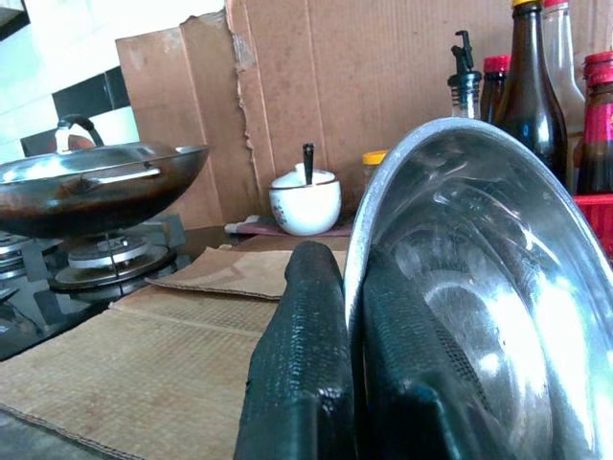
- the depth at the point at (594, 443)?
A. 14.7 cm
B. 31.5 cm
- A.
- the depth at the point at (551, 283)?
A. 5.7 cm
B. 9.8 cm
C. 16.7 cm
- C.
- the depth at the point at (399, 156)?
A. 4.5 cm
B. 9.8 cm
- B.
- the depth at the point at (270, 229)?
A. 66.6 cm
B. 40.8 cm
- A.
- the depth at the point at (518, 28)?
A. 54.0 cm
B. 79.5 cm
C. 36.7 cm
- C.
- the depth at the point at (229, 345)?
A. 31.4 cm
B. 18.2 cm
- A.
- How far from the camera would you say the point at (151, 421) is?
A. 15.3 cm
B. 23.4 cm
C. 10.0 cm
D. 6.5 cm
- B.
